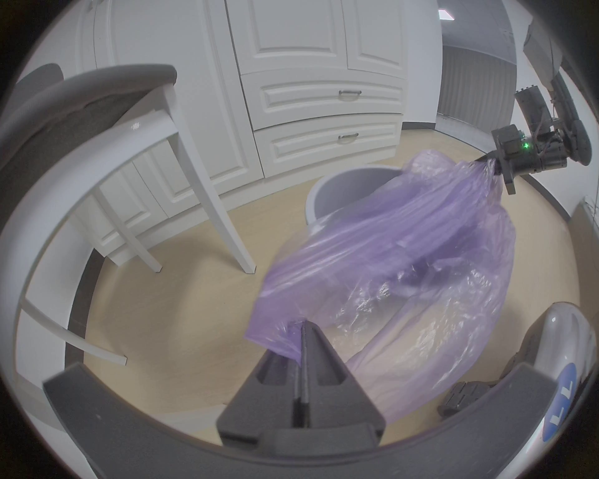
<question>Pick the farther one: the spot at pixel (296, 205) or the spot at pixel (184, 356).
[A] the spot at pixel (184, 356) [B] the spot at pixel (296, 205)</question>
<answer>B</answer>
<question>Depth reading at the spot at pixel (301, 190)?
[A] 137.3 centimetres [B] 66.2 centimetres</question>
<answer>B</answer>
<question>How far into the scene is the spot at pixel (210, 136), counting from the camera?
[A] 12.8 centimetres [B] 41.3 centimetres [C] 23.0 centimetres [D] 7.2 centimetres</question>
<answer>B</answer>
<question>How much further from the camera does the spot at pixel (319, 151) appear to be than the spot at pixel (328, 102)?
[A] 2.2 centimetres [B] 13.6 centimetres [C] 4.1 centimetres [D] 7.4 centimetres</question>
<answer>B</answer>
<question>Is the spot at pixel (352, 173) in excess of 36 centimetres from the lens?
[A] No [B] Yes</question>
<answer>A</answer>
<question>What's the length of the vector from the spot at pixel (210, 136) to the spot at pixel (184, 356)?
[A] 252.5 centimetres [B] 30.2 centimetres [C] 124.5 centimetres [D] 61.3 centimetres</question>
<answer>D</answer>
